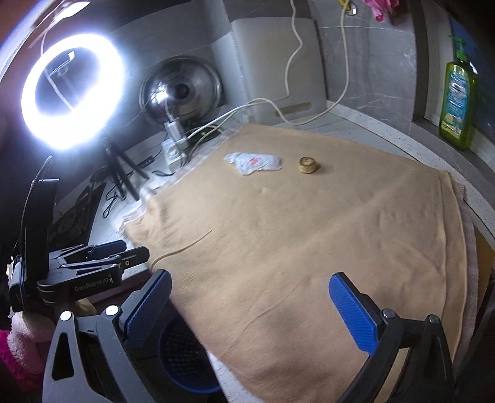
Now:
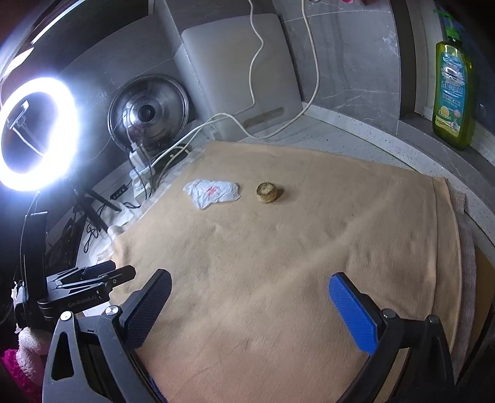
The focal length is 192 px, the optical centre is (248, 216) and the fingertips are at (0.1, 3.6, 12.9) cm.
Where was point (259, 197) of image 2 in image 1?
[301, 168]
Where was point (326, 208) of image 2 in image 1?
[357, 181]
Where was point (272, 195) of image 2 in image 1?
[312, 167]
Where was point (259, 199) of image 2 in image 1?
[301, 169]
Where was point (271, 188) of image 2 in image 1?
[311, 162]
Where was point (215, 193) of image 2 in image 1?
[258, 163]
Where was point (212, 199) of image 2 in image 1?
[255, 167]
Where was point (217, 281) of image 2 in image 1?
[270, 231]
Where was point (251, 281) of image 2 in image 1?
[303, 231]
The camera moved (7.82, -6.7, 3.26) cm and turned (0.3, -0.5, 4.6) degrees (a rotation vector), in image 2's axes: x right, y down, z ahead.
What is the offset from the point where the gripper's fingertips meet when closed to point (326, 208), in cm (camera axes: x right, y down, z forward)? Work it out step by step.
In image 1: (357, 181)
Lens distortion: too large to triangulate
Estimated depth ≈ 27.7 cm
Right of the camera ≈ 11.9 cm
Down from the camera ≈ -1.3 cm
From the fingertips = (right, down, depth) - fingertips = (11.9, -1.3, 27.7) - (0.1, 3.6, 12.9) = (11.8, -4.9, 14.8) cm
Between the fingers? no
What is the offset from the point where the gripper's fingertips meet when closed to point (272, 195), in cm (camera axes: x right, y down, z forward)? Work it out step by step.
In image 1: (312, 167)
Lens distortion: too large to triangulate
Estimated depth ≈ 30.8 cm
Right of the camera = (x - centre x) * depth / focal length = (272 - 248) * 30.8 / 192 = 3.9 cm
Down from the camera = (y - centre y) * depth / focal length = (195 - 216) * 30.8 / 192 = -3.4 cm
From the fingertips = (right, down, depth) - fingertips = (3.9, -3.4, 30.8) - (0.1, 3.6, 12.9) = (3.8, -7.0, 17.9) cm
Between the fingers? no
